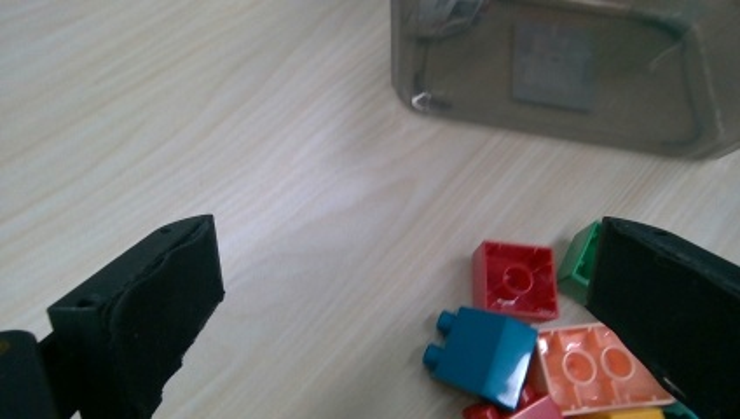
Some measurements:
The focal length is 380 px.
What's the distance to the red brick located at (517,280) from the camera position in cm? Number only. 17.0
What is the depth value of the dark blue brick located at (482,351) in cm? Number only. 14.8
I need to know: is the spot at pixel (599,44) nearer the camera than the green brick located at (580,262) is? No.
Distance of the peach brick located at (590,367) from the lens in cm? Number only. 15.2
What's the length of the vector from the spot at pixel (393,386) to the spot at pixel (159,156) in cm? Number only. 17.6
